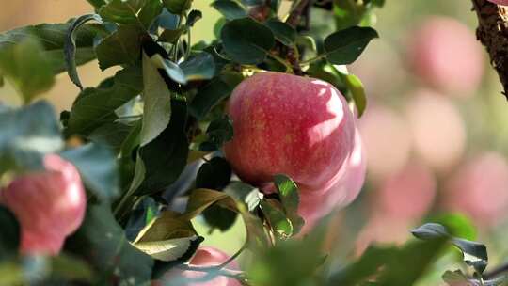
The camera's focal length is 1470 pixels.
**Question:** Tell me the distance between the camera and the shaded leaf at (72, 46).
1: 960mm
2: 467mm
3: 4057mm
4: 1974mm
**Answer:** 1

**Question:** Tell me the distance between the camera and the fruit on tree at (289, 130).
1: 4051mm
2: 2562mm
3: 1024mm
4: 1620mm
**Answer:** 3

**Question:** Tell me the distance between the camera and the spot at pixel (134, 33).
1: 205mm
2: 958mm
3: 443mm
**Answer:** 2

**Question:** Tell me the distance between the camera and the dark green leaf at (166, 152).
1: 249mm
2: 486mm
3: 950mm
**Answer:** 3

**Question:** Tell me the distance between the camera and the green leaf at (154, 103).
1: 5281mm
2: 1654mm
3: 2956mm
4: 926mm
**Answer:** 4

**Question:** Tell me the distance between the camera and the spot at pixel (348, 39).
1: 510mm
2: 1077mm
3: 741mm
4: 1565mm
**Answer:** 2

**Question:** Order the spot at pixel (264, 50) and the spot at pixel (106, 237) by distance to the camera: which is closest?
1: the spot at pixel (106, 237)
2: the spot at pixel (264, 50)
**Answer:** 1

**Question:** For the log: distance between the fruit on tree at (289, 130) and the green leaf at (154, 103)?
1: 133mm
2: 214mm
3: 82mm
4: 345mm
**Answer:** 1

